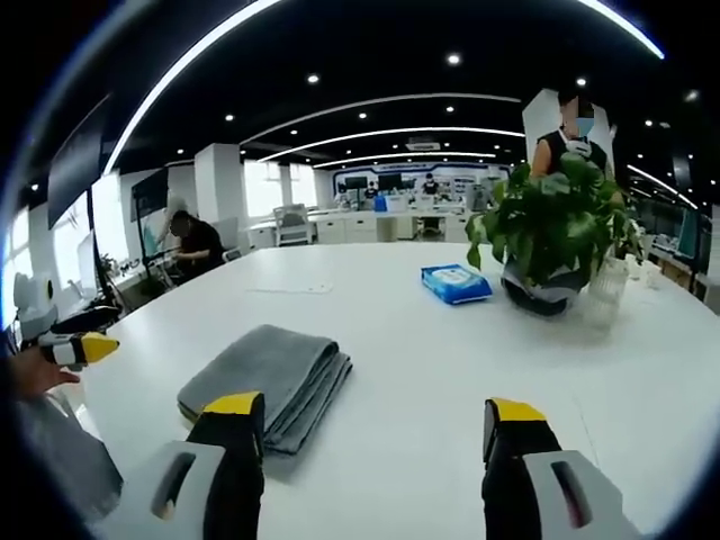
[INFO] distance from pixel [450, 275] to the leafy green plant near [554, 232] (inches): 10.9
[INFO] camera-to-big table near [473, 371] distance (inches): 11.0
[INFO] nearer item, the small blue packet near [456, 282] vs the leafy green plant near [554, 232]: leafy green plant
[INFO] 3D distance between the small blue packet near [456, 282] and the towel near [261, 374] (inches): 16.1
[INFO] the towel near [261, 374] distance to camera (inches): 9.7
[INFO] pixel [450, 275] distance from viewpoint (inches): 21.2
